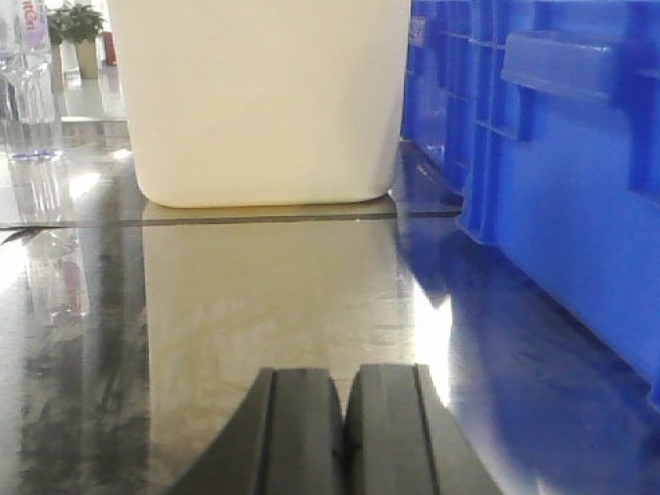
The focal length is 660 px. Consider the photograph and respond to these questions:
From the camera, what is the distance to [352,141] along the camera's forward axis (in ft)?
1.758

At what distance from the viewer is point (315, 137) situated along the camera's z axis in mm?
530

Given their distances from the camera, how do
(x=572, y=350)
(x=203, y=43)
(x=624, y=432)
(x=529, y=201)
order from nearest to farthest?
(x=624, y=432), (x=572, y=350), (x=529, y=201), (x=203, y=43)

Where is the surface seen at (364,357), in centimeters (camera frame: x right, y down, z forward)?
(1.7, 5.4, 32.8)

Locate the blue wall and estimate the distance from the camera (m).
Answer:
[625,183], 0.291 m

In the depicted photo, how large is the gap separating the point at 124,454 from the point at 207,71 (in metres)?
0.322

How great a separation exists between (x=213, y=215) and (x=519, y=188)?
24.8 cm

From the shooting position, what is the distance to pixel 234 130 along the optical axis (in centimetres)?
52.2

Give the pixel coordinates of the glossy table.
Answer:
(264, 303)

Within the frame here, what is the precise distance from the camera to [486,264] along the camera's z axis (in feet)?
1.431

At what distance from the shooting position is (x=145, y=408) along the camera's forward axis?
288 mm

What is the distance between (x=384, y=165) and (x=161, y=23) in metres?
0.204

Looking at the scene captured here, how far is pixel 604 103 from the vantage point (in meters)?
0.280

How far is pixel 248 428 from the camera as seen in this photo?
91 millimetres

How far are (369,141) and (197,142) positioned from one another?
137mm

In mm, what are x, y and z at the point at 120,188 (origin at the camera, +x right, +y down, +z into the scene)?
(-192, -54, 616)

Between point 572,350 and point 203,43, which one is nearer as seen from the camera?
point 572,350

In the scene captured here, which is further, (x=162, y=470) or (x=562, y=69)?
(x=562, y=69)

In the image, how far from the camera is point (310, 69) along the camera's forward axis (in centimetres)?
50.8
